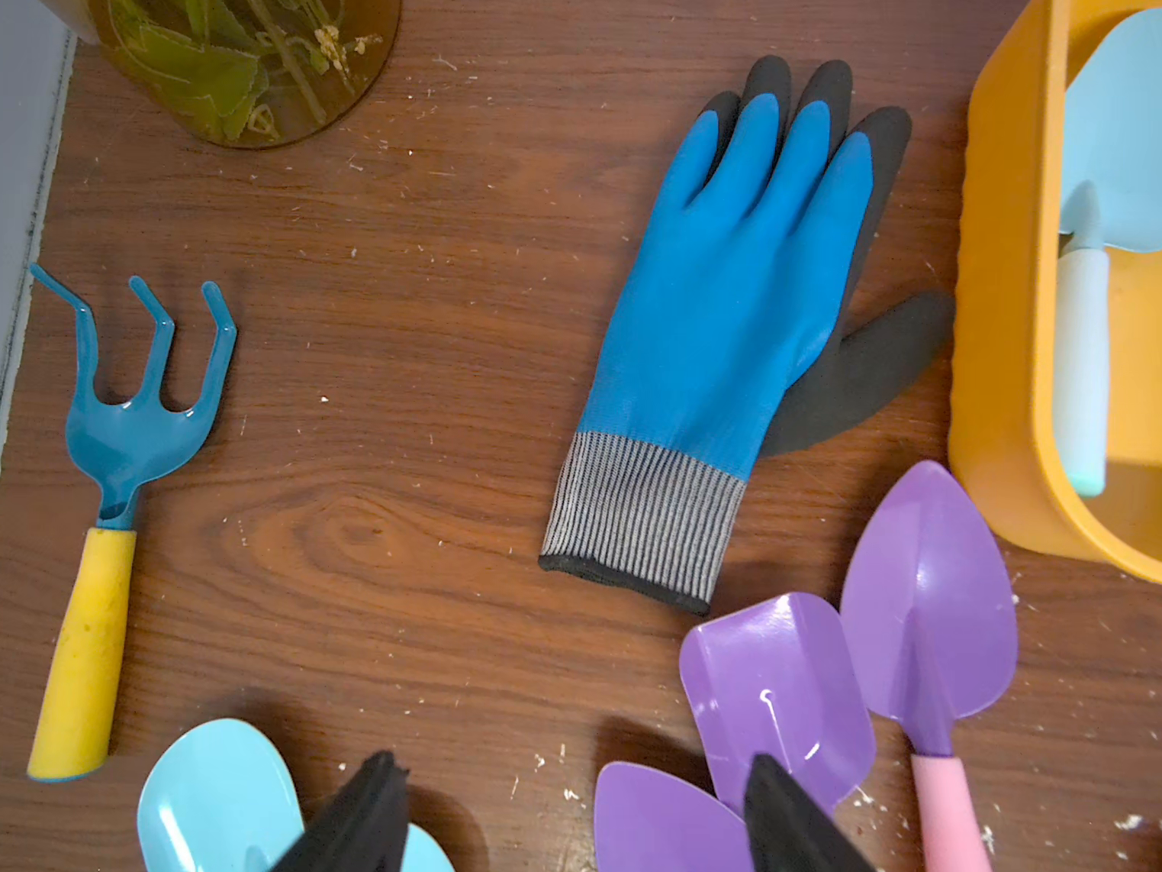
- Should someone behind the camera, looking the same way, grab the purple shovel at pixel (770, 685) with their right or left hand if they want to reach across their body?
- left
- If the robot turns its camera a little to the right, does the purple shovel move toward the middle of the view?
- yes
